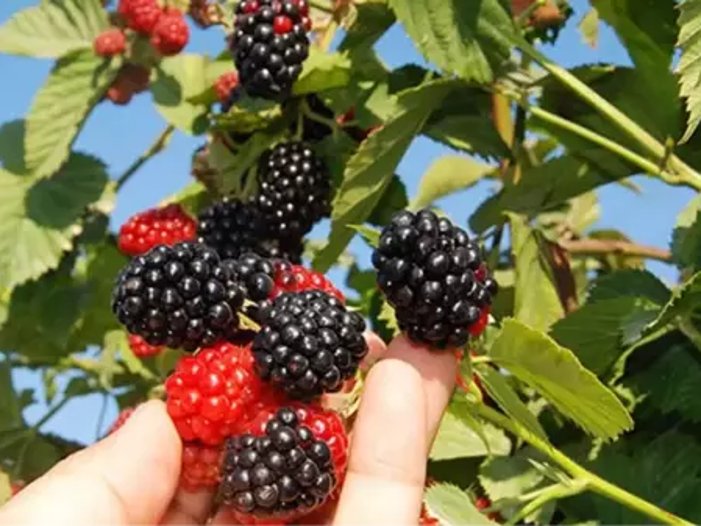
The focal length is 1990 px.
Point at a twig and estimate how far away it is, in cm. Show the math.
Pixel: (614, 248)
Edge pixels: (559, 242), (672, 256)
Span in pixels = √((672 − 559)² + (256 − 242)²) = 114 px
True span ≈ 3.1 cm
Distance from the camera = focal length × true span / span in pixels = 1990 × 3.1 / 114 = 54.1 cm
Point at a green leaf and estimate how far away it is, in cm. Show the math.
Pixel: (377, 167)
Edge pixels: (314, 267), (436, 81)
Span in pixels = √((436 − 314)² + (267 − 81)²) = 222 px
True span ≈ 5.1 cm
Distance from the camera = focal length × true span / span in pixels = 1990 × 5.1 / 222 = 45.7 cm
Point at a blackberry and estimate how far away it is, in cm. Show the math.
Pixel: (433, 278)
Edge pixels: (400, 213), (464, 344)
Span in pixels = √((464 − 400)² + (344 − 213)²) = 146 px
True span ≈ 2.8 cm
Distance from the camera = focal length × true span / span in pixels = 1990 × 2.8 / 146 = 38.2 cm
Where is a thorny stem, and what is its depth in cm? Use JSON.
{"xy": [620, 120], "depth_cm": 45.9}
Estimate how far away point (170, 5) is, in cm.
54.1
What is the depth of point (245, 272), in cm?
39.6
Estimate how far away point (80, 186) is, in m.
0.573
